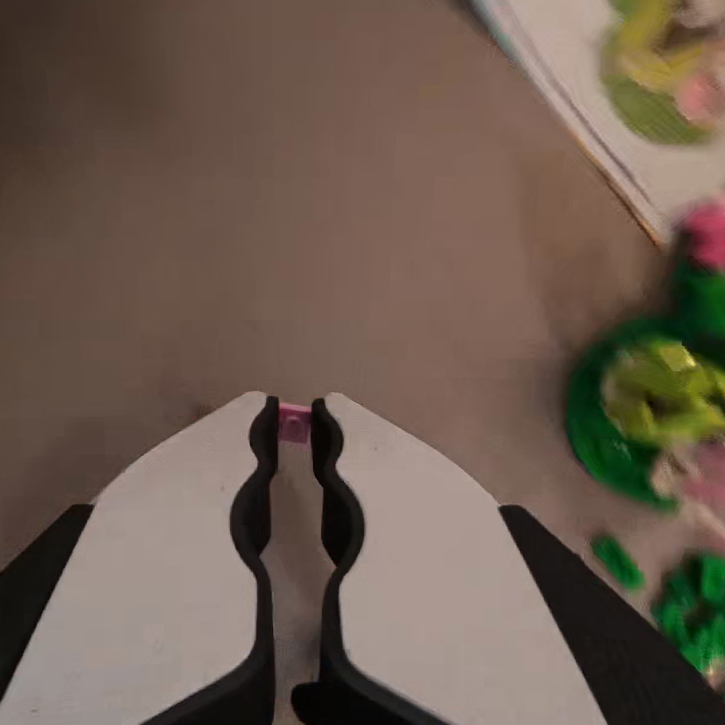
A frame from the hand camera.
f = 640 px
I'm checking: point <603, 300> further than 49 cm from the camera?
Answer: no
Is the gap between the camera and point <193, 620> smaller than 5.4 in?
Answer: yes
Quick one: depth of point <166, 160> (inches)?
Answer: 8.0
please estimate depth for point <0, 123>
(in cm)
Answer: 19.1
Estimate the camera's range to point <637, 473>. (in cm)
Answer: 24.0
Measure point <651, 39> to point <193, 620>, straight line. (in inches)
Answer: 9.4
